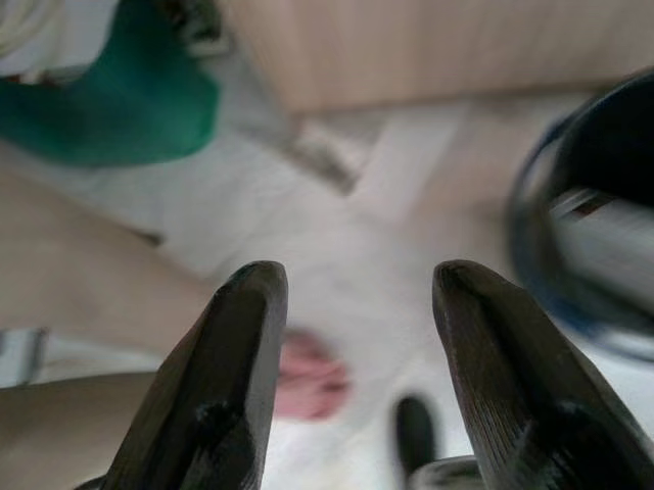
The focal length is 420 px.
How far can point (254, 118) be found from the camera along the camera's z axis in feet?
2.709

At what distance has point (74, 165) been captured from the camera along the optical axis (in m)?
0.857

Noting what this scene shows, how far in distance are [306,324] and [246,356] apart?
65.5cm

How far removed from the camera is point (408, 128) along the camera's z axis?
2.475ft

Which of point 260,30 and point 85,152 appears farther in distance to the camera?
point 85,152

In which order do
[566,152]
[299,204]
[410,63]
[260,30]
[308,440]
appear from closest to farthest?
[566,152] < [260,30] < [410,63] < [308,440] < [299,204]

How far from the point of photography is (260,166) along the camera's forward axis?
2.639 feet

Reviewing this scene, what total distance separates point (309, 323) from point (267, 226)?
0.652 ft

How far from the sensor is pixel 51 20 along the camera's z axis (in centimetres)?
62.5

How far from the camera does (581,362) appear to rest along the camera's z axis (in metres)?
0.062

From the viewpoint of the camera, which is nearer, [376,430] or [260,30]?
[260,30]

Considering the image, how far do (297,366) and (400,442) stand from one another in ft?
0.620

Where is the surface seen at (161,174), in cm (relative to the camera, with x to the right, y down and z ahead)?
(-33.6, -14.1, 84.0)

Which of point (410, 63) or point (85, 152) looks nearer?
point (410, 63)

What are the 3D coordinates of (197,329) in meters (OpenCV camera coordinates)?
(-0.022, 0.014, 0.071)

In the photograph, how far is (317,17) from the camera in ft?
1.576

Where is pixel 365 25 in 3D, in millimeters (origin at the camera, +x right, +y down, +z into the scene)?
(42, -259, 493)

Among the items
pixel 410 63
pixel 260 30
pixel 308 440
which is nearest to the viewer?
pixel 260 30

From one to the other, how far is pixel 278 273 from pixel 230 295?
0.69 inches

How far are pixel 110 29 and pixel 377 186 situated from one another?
471 mm

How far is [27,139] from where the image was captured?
2.511 feet

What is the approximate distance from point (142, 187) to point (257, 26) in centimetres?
47.6

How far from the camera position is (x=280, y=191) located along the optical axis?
786 mm
